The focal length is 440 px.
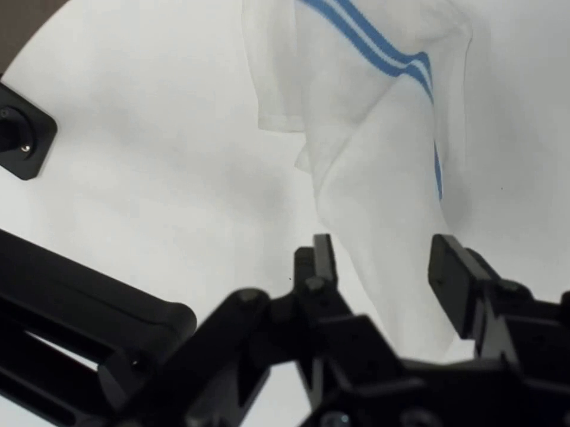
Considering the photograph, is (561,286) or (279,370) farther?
(279,370)

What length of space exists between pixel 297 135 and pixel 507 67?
0.189m

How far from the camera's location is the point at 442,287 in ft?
0.518

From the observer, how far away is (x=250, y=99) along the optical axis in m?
0.412

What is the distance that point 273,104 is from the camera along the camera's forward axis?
0.406 m

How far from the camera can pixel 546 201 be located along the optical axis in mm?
383

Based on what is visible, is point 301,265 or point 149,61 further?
point 149,61

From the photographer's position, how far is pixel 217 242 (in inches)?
18.29

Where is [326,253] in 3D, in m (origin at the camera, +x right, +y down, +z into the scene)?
(0.014, 0.014, 0.150)

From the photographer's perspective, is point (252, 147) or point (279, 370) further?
point (279, 370)

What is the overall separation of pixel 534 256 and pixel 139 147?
39.9 centimetres

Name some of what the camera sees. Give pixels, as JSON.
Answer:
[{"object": "towel", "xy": [377, 159]}]

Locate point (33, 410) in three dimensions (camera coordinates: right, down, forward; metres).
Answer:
(-0.122, 0.096, 0.216)

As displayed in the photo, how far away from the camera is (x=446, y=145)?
0.381m

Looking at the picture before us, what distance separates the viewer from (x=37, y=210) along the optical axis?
1.632 ft

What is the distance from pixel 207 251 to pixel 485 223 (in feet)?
0.923

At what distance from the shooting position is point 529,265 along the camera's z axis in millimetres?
403

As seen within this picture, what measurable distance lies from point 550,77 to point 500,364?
341 millimetres
